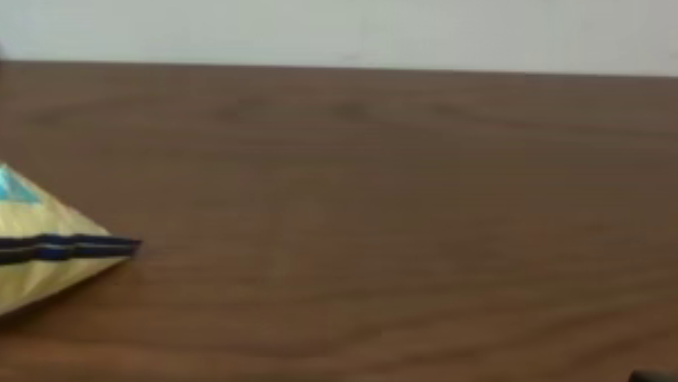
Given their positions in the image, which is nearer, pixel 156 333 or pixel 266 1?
pixel 156 333

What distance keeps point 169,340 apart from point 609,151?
34.6 centimetres

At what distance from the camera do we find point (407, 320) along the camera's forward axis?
0.36 meters

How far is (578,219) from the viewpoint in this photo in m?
0.46

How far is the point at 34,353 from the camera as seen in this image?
1.035 feet

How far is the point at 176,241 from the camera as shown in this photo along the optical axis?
15.62 inches

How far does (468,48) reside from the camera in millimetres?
625

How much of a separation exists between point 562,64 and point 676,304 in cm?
29.5

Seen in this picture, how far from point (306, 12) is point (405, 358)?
33.9cm

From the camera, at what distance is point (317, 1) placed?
58.8cm

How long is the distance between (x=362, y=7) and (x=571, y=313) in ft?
1.03

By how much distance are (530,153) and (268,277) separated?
9.02 inches

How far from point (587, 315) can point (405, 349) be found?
9.9 centimetres

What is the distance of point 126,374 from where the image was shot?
0.31 meters

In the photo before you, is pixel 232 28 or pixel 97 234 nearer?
pixel 97 234

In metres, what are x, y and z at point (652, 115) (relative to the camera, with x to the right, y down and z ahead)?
(0.235, -0.057, 0.592)

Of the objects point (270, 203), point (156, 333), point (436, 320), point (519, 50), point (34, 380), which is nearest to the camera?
point (34, 380)

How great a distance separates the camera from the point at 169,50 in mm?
595

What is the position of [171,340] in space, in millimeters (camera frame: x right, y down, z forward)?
(-78, 70, 333)

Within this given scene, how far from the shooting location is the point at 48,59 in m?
0.59

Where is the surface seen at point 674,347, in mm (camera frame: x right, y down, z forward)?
(156, 73, 368)

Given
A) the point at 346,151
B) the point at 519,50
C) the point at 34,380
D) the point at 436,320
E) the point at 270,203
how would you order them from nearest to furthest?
the point at 34,380 < the point at 436,320 < the point at 270,203 < the point at 346,151 < the point at 519,50
